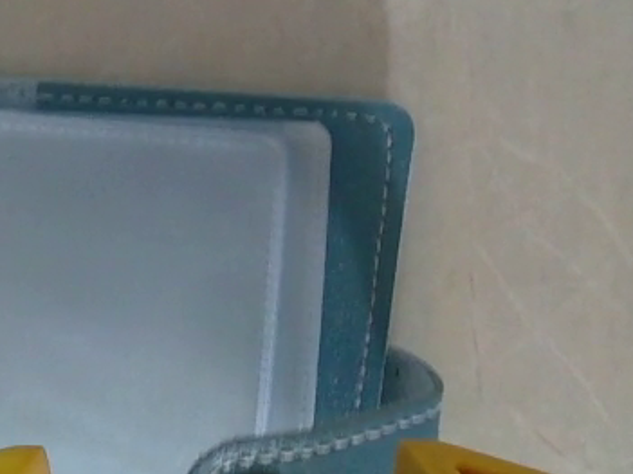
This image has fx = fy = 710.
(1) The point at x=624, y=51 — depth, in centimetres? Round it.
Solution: 11 centimeters.
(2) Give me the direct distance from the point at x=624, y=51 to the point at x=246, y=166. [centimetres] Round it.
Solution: 6 centimeters.
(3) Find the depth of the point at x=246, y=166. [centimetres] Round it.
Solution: 11 centimeters.
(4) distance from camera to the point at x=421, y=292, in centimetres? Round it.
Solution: 12 centimeters.
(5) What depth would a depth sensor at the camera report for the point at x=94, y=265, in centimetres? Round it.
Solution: 12 centimeters.
